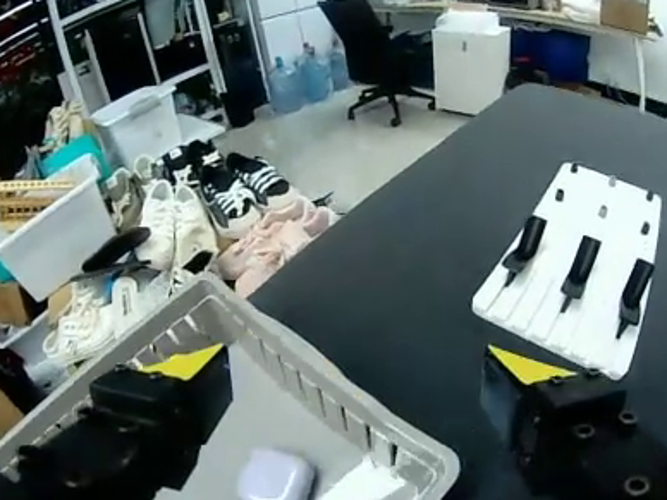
measured depth of the point at 561,215: 35.6 centimeters
the earbud case @ 275,481 depth from viewpoint: 21.2 centimeters
distance from the point at 312,88 to the point at 561,215: 293.9 centimeters
the point at 346,167/the box @ 303,378 closer to camera: the box @ 303,378
camera range to the point at 312,88: 292.2 centimeters
less depth (the point at 353,201 vs the point at 361,380): the point at 361,380
depth at the point at 93,126: 111.7 centimeters
